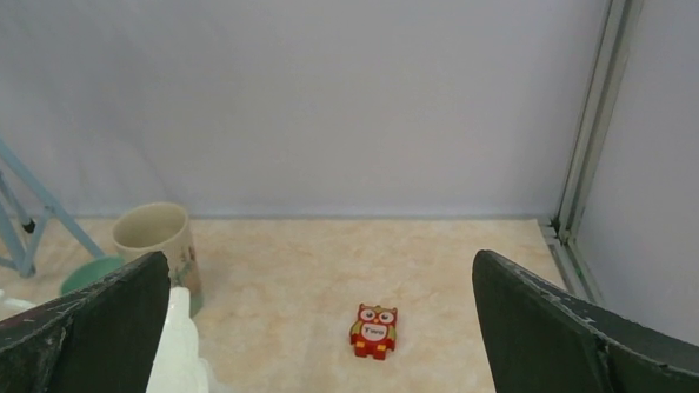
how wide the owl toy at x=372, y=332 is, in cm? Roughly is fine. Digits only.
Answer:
5
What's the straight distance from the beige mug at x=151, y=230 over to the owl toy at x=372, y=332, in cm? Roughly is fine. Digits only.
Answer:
31
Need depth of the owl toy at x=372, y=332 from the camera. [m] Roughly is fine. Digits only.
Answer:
0.61
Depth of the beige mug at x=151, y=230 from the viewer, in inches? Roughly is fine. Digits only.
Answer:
25
